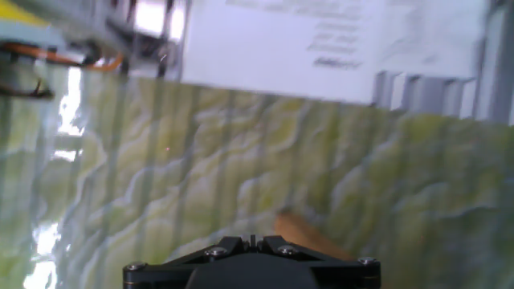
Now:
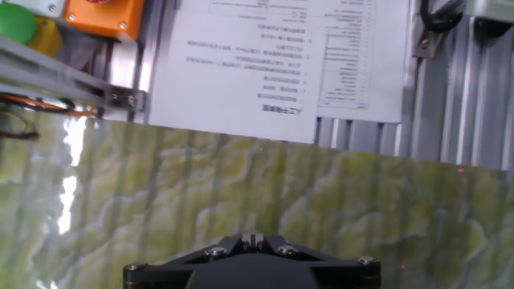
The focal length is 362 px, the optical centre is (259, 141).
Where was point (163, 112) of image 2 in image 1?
[199, 67]
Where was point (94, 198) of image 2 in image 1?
[121, 168]
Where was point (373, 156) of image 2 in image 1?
[439, 118]
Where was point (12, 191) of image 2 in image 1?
[25, 161]
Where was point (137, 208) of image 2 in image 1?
[171, 180]
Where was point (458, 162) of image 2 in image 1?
out of view
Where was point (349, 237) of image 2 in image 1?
[410, 209]
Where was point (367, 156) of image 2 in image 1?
[433, 118]
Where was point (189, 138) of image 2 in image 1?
[229, 98]
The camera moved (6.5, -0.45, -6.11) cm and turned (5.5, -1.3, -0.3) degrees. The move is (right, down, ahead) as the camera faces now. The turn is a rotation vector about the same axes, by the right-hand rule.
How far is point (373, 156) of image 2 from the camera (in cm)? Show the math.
Match in image 1: (439, 118)
Lens distortion: small
Corrected for the turn = (439, 118) rotated by (-5.5, 1.3, 0.3) degrees = (449, 154)
Shift in x = 449 - 373 = 76 px
Pixels from centre = 449 - 259 = 190 px
Depth = (focal length · move right - pixels from centre · move ahead) / shift = (362 · 6.5 - 190 · (-6.11)) / 76 = (2353 - (-1160.9)) / 76 = 3513.9 / 76 = 46.2 cm
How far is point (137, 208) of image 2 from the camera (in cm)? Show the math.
Match in image 1: (171, 180)
Lens distortion: small
Corrected for the turn = (171, 180) rotated by (-5.5, 1.3, 0.3) degrees = (178, 215)
Shift in x = 178 - 137 = 41 px
Pixels from centre = 178 - 259 = -81 px
Depth = (focal length · move right - pixels from centre · move ahead) / shift = (362 · 6.5 - (-81) · (-6.11)) / 41 = (2353 - 494.91) / 41 = 1858.09 / 41 = 45.3 cm
